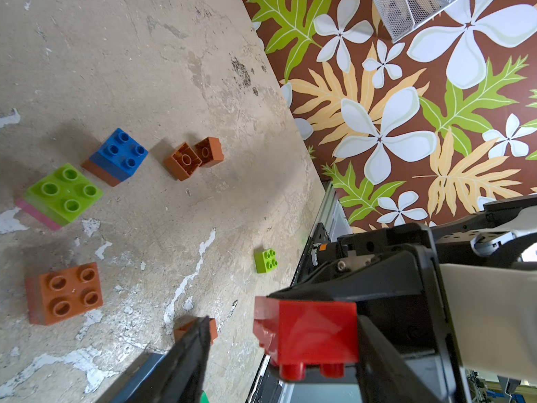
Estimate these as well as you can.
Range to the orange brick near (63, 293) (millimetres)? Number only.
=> 158
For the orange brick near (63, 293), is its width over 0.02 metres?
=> Yes.
